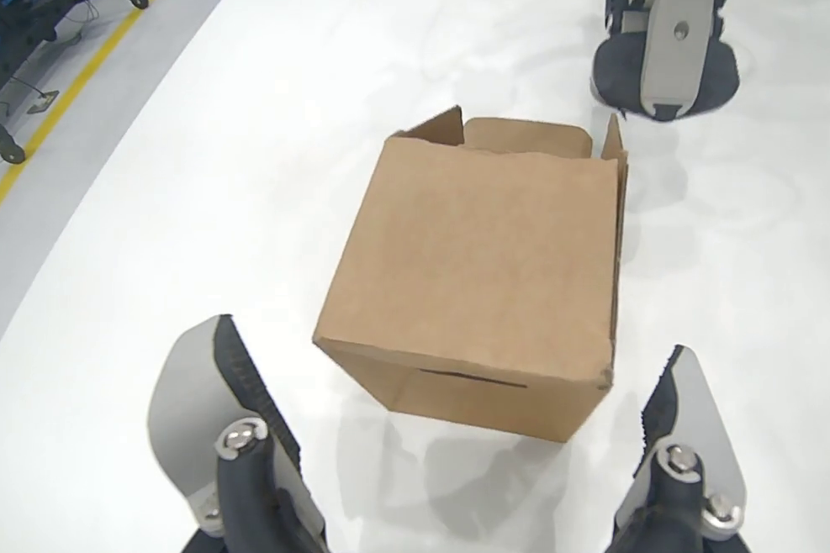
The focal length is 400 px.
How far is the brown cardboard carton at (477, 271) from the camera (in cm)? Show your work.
Real size ~ 8.0 cm
Edge pixels: (340, 262), (617, 281)
Size in the image = sqrt((617 - 340)**2 + (281 - 262)**2) = 278 px
Distance = focal length * real size / size in the image = 400 * 8.0 / 278 = 11.5 cm
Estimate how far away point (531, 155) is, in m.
0.132
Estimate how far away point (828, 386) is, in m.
0.171
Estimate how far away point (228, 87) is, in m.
0.295
